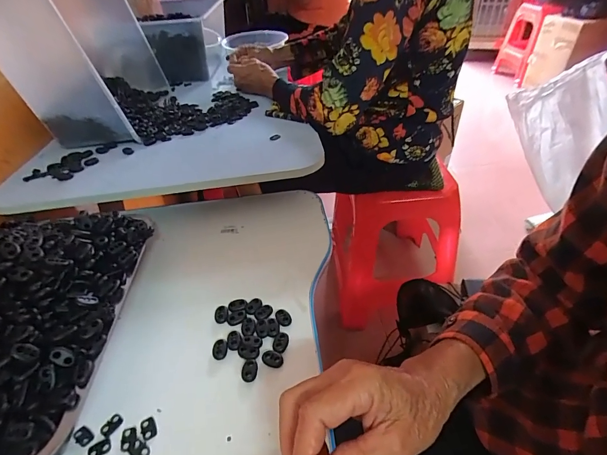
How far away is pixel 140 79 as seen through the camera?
2.696 ft

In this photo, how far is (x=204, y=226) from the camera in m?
0.522

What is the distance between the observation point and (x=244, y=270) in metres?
0.453

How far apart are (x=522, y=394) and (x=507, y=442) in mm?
50

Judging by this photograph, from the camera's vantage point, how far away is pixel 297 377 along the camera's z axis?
1.084 ft

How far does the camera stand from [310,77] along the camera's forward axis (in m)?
0.991

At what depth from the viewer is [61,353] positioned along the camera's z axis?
0.296 meters

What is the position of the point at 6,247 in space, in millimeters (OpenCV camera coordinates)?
(-288, 19, 335)

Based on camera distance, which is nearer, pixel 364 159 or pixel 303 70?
pixel 364 159

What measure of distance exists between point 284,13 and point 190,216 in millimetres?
2199

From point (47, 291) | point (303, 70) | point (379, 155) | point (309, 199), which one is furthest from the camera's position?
point (303, 70)

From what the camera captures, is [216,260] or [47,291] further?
[216,260]

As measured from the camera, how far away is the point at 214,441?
294 mm

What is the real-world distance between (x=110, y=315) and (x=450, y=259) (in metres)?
0.874

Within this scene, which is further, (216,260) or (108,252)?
(216,260)

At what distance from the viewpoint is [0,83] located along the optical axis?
0.518 metres

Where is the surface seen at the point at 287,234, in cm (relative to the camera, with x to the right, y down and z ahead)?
(-2.4, 1.0, 50.4)

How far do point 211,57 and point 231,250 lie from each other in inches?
29.29

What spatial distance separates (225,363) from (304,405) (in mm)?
142

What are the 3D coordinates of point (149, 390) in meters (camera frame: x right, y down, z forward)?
(-0.148, 0.157, 0.333)

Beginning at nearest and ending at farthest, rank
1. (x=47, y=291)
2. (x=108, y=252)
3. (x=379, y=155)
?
(x=47, y=291), (x=108, y=252), (x=379, y=155)

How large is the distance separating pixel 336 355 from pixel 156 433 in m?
0.861

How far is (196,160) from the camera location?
1.895 ft
